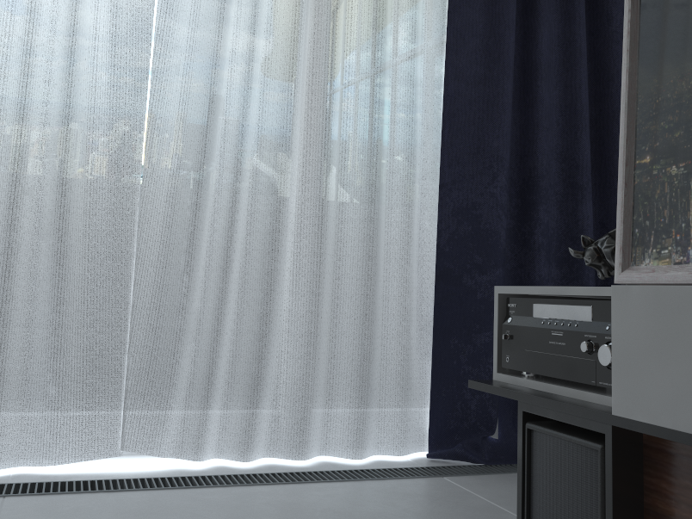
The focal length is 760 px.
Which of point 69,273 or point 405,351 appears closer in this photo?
point 69,273

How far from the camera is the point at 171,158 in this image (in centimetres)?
213

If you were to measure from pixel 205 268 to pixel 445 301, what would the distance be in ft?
2.43

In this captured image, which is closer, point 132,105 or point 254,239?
point 132,105

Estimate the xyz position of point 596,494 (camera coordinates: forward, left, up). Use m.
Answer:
(1.17, -0.37, -0.35)

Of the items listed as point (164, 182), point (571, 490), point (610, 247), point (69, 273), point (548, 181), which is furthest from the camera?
point (548, 181)

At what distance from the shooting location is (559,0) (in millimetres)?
2532

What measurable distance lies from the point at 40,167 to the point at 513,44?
4.89ft

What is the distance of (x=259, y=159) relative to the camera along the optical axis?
2.22 meters

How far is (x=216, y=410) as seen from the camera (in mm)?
2136

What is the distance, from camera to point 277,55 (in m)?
2.22

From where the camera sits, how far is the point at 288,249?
2.21 meters

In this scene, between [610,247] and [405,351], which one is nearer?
[610,247]

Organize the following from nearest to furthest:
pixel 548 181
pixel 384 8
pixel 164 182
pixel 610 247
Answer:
pixel 610 247 < pixel 164 182 < pixel 384 8 < pixel 548 181

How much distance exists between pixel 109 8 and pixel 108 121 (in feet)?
1.04

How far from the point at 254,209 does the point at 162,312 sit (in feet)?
1.27

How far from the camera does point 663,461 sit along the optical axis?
3.63 ft

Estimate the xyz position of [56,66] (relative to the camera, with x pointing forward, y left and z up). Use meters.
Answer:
(2.01, 0.78, 0.52)

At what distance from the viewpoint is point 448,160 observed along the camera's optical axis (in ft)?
7.79

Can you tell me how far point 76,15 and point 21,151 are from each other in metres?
0.39

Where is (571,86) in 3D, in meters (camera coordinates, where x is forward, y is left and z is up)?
(2.51, -0.76, 0.58)

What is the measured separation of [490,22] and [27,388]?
175cm

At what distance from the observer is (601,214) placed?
259cm
